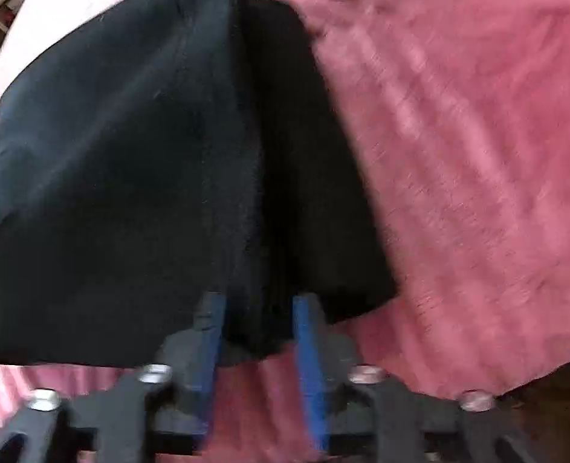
depth to point (487, 317): 146 mm
point (191, 226) camera depth: 149 mm
point (429, 40) observed depth: 196 mm
depth at point (448, 369): 147 mm
depth of point (209, 332): 92 mm
farther object (point (77, 422) | point (565, 239)): point (565, 239)
point (565, 239) to point (209, 332) straight line: 162 mm
Euclidean point (191, 226)–point (448, 369): 129 mm
